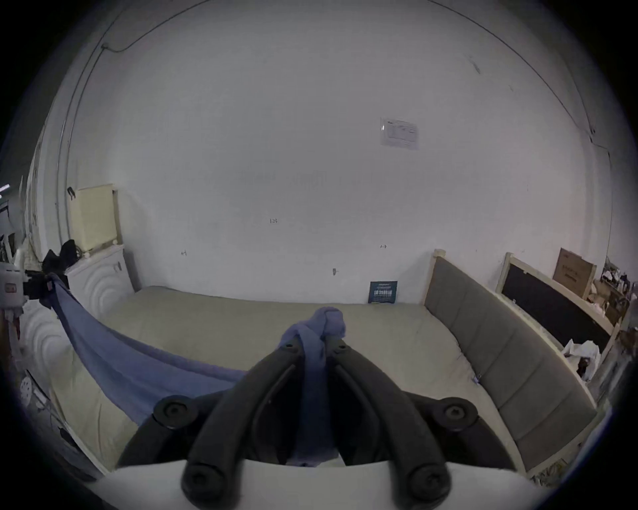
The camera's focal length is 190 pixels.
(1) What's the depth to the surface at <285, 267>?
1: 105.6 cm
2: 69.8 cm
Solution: 1
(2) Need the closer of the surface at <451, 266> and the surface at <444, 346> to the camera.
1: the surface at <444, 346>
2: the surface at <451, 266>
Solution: 1
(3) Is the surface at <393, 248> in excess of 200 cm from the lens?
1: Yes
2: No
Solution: 2
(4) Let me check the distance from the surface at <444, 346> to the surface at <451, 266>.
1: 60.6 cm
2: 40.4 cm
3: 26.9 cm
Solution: 2
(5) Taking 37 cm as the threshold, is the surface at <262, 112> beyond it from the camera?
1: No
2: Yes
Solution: 2
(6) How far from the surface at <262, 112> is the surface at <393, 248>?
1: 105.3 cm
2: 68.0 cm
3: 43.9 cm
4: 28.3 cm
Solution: 1
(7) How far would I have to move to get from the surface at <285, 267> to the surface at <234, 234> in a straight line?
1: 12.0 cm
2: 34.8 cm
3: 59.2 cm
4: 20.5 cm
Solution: 2
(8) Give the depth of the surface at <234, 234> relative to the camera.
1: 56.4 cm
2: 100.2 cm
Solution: 2
